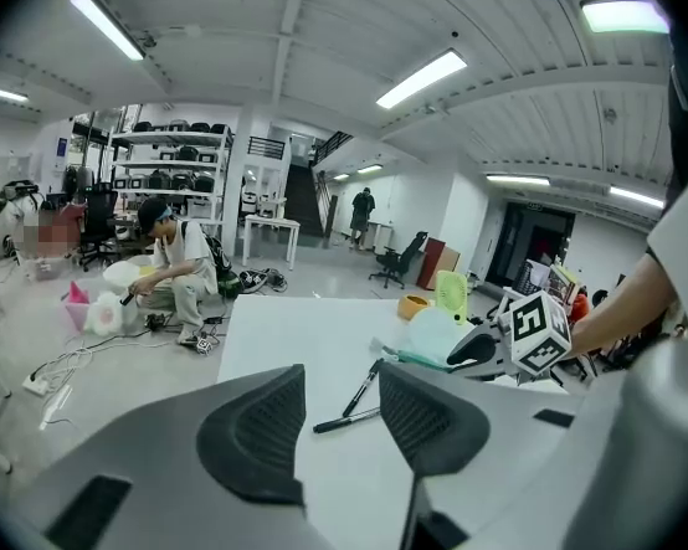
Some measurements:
Please estimate how far the pens at (360, 394) lies from the point at (417, 108). (in metres) Leave out the unit.

3.38

